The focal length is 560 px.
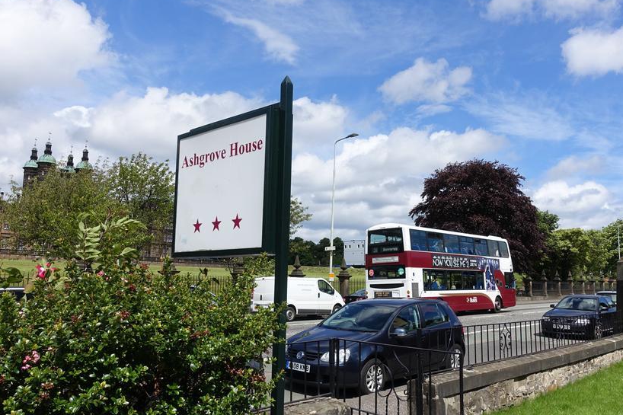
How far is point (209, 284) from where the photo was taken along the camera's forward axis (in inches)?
139

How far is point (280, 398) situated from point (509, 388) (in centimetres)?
644

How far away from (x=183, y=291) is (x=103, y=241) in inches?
22.1

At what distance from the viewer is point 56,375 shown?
257 cm

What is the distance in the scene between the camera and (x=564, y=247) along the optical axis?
64.0 metres

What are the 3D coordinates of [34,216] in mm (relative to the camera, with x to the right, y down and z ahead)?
(-27236, 914, 56203)

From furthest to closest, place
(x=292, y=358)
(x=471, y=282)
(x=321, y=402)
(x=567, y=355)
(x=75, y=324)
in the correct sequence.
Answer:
(x=471, y=282) > (x=567, y=355) > (x=292, y=358) > (x=321, y=402) > (x=75, y=324)

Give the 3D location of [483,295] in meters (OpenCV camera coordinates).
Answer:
(9.24, 4.76, 29.98)

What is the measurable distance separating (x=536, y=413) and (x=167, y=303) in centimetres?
726

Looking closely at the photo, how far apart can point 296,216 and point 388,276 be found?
95.0ft

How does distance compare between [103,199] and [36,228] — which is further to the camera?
[36,228]

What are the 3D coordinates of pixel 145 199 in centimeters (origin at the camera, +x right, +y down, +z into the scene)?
(-1318, -59, 4503)

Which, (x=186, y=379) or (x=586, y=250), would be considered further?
(x=586, y=250)

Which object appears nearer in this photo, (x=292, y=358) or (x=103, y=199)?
(x=292, y=358)

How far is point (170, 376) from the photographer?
118 inches

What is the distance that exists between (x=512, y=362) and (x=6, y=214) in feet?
204

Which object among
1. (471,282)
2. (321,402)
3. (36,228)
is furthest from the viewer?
(36,228)

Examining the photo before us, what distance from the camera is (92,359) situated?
8.78 ft

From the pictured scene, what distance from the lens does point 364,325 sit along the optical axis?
10.1m

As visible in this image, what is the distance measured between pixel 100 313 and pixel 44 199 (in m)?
59.1

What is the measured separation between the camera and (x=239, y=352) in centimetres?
303

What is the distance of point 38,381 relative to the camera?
2554mm

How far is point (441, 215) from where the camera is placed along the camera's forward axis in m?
50.8
